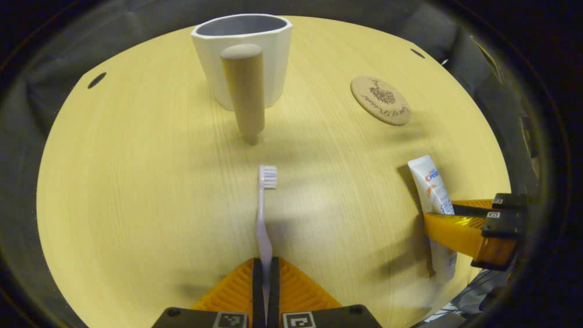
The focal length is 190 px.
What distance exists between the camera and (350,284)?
141 mm

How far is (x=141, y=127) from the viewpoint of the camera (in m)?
0.167

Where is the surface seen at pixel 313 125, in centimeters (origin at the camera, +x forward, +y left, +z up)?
(20.0, -2.5, 4.8)

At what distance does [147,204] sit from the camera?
0.450 ft

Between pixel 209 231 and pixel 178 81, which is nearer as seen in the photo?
pixel 209 231

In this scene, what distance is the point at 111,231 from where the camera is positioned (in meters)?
0.116

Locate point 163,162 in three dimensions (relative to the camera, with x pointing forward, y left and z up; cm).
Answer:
(15.6, 12.7, 0.5)

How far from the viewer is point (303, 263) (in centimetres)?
14.3

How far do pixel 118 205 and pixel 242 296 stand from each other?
0.561ft

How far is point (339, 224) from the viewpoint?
16.3cm

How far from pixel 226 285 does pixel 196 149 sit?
14.2cm

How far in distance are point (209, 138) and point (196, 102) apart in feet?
0.205

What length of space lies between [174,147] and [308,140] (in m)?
0.139

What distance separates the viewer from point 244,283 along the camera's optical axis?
0.299 ft

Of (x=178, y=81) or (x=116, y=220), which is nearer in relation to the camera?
(x=116, y=220)

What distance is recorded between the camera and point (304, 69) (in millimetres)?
241

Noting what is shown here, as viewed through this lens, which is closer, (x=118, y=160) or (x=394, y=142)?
(x=118, y=160)
